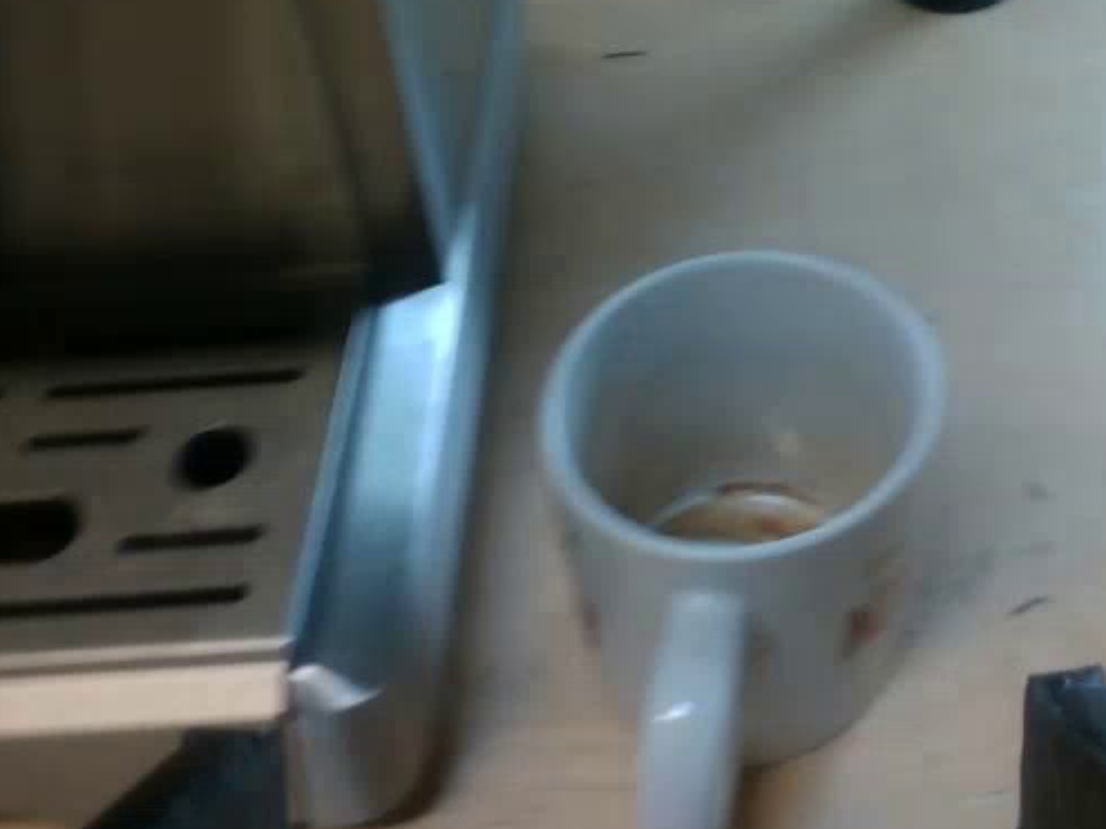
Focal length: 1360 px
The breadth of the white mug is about 7.3 centimeters.
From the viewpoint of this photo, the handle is 25.9 centimeters away.
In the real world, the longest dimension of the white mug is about 11.9 centimeters.
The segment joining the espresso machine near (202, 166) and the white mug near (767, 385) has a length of 14.9 centimeters.
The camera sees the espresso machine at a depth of 33.7 centimeters.
